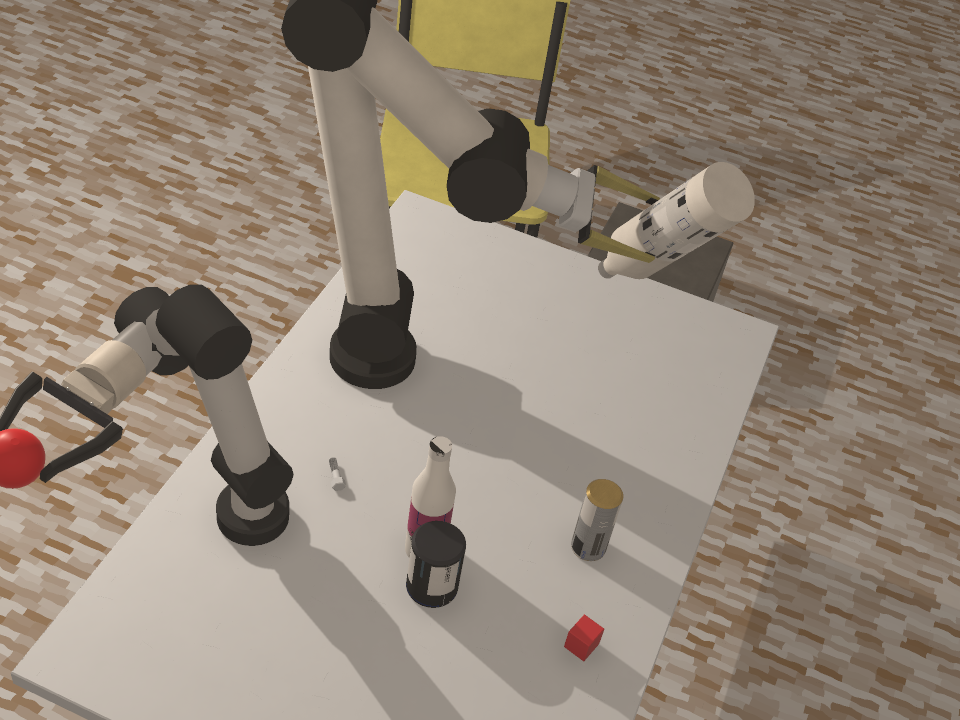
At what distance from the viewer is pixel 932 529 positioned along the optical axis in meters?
3.05

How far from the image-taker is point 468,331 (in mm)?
2108

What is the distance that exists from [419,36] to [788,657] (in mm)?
1745

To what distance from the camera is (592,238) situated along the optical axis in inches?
67.99

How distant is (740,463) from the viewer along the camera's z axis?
10.254ft

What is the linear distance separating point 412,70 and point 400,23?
155.3 cm

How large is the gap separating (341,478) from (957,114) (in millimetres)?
3429

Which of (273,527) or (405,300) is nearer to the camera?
(273,527)

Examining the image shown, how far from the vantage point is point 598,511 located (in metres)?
1.71

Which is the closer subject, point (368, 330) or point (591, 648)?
point (591, 648)

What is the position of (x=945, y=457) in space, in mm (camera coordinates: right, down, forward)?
(1226, 257, 3228)

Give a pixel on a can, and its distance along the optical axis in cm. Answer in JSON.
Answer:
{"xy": [435, 563], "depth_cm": 163.3}

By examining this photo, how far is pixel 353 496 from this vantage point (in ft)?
6.00

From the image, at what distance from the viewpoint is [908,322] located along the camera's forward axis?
3.60 meters

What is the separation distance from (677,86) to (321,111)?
9.556 ft

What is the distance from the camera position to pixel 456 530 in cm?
167.2

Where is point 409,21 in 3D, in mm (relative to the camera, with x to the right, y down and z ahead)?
(-177, -848, 3069)

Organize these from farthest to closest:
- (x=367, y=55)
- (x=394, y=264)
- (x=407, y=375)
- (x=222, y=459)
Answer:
(x=407, y=375) → (x=394, y=264) → (x=222, y=459) → (x=367, y=55)
